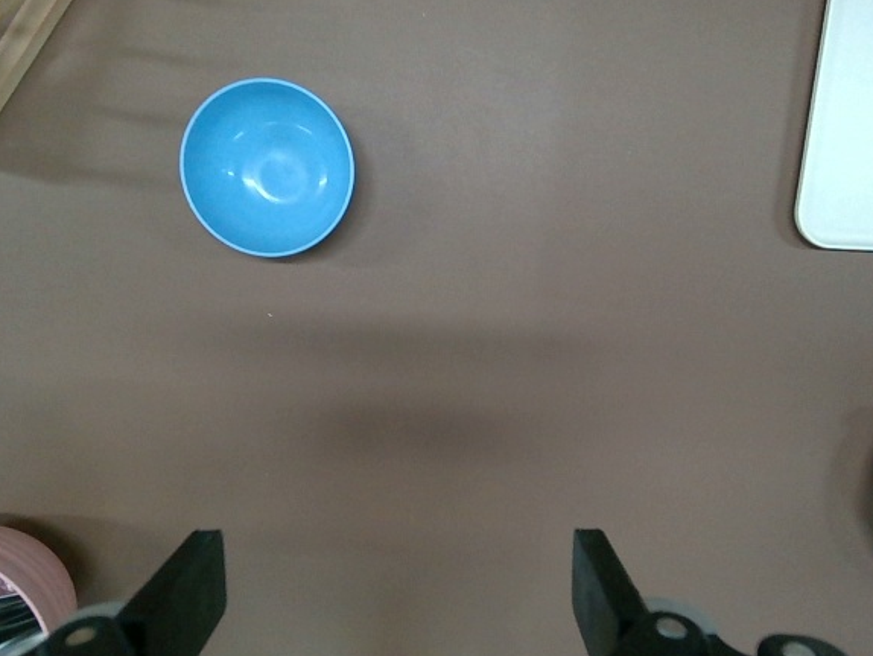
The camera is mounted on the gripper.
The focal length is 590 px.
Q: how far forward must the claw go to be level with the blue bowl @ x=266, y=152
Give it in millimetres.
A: 342 mm
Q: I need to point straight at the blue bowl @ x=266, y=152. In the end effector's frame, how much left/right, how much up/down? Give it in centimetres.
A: left: 13.3 cm / up: 17.1 cm
